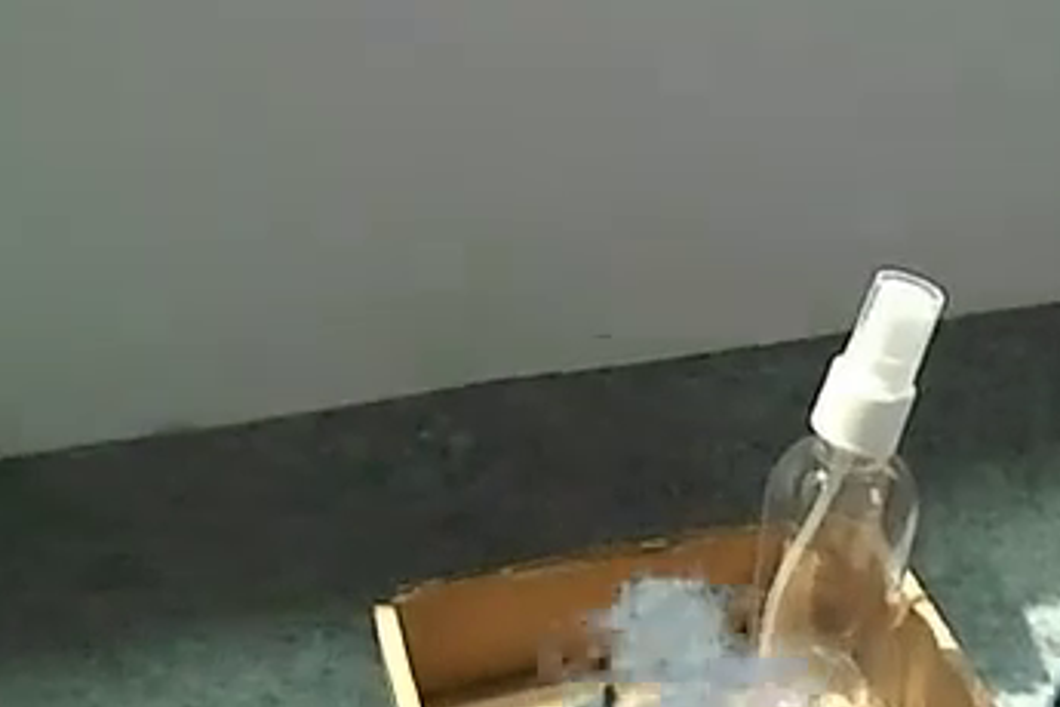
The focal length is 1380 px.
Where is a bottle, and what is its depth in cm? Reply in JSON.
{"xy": [840, 502], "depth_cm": 35.8}
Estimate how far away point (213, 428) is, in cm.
49.1
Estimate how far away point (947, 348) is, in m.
0.561
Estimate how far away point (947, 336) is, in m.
0.567
